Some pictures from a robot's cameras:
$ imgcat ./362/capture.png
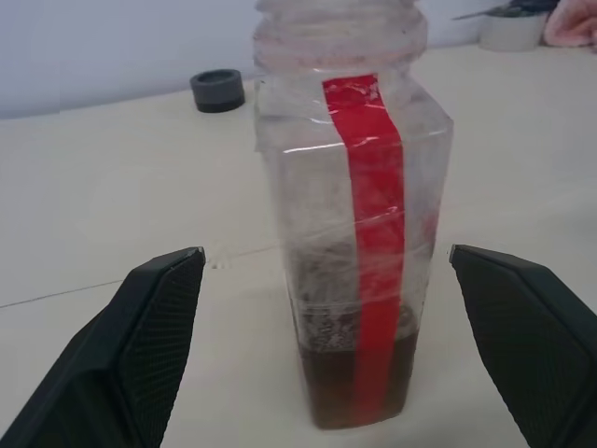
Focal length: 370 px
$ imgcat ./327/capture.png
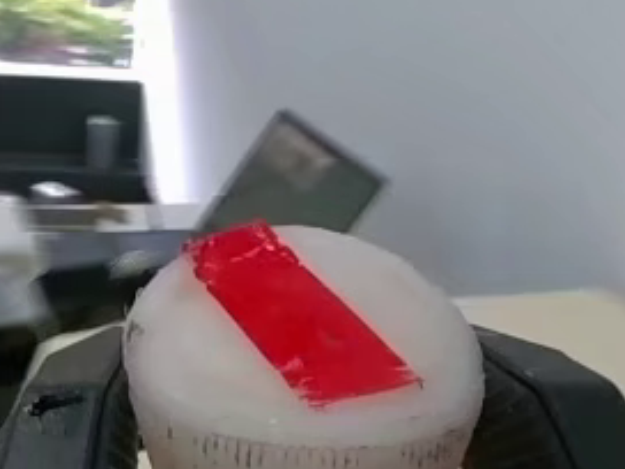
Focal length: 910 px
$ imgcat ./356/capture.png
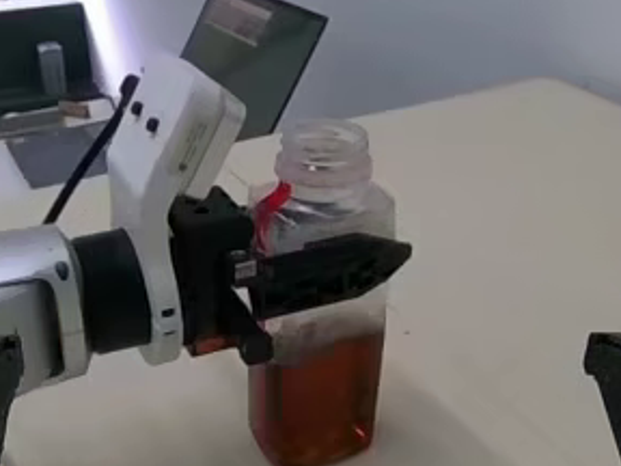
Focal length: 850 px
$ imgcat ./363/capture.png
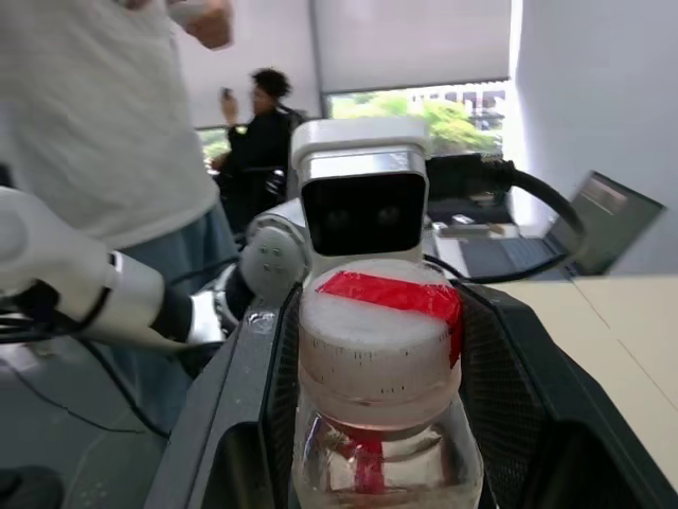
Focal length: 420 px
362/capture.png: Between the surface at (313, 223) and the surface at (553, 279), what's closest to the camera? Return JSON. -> {"answer": "surface at (553, 279)"}
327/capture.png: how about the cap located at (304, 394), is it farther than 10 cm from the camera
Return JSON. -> {"answer": false}
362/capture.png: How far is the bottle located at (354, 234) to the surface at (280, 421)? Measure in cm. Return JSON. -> {"answer_cm": 9.9}
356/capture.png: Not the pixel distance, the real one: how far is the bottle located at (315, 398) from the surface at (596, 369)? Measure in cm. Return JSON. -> {"answer_cm": 27.2}
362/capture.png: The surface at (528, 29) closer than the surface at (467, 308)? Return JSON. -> {"answer": false}
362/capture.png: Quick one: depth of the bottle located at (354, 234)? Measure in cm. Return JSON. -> {"answer_cm": 9.5}
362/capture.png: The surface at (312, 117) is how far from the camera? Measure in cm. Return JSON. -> {"answer_cm": 9.2}
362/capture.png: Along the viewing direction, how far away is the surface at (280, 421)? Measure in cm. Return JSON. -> {"answer_cm": 15.1}
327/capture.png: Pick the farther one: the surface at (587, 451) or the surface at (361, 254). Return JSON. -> {"answer": "surface at (361, 254)"}
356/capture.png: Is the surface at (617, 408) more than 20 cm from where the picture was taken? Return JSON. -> {"answer": false}
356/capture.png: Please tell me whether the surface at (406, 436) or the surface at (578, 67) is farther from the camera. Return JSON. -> {"answer": "surface at (578, 67)"}
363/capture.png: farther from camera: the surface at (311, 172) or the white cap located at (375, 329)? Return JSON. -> {"answer": "surface at (311, 172)"}
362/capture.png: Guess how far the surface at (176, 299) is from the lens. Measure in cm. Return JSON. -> {"answer_cm": 7.9}
